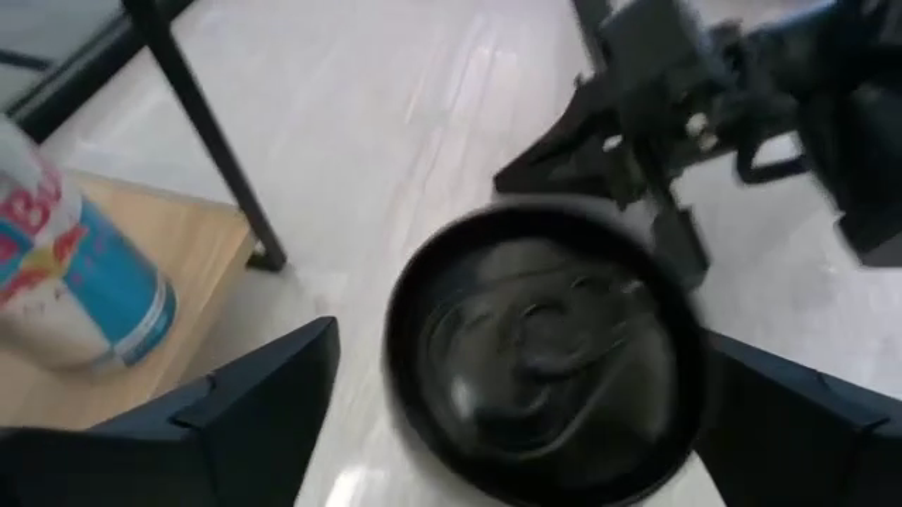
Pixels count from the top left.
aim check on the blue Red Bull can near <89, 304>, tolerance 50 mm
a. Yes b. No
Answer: b. No
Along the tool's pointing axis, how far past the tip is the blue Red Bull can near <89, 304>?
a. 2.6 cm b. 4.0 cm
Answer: b. 4.0 cm
